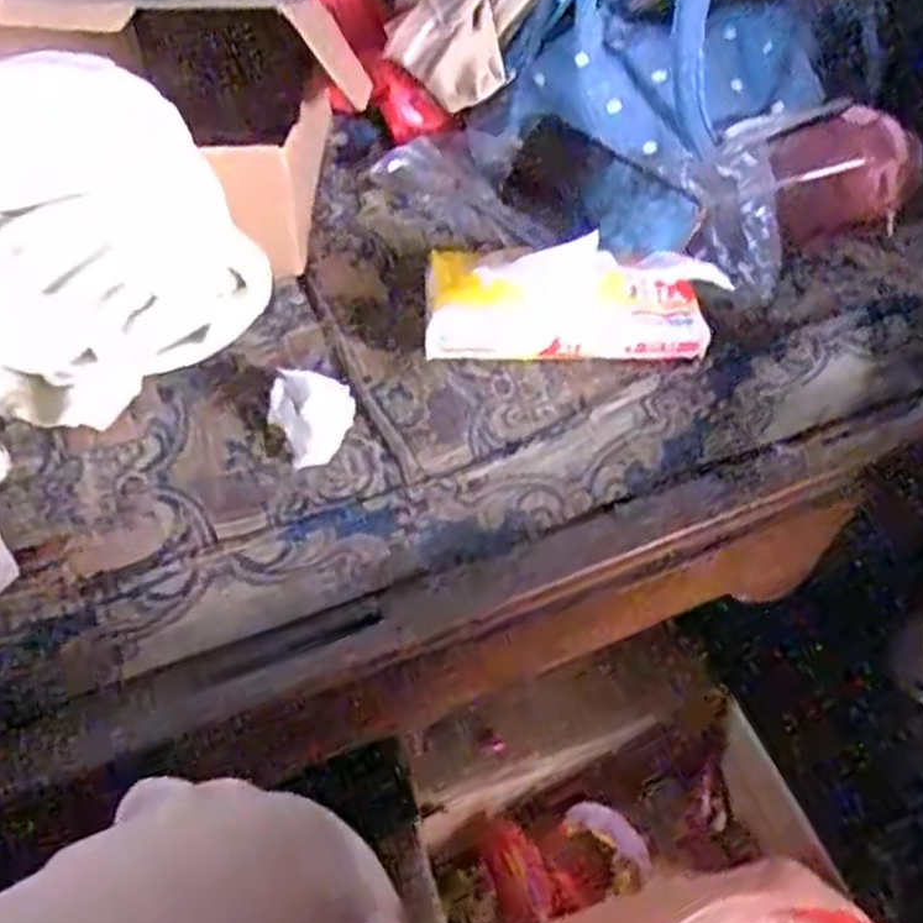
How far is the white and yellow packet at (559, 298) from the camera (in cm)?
61.6
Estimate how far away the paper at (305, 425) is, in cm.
55.3
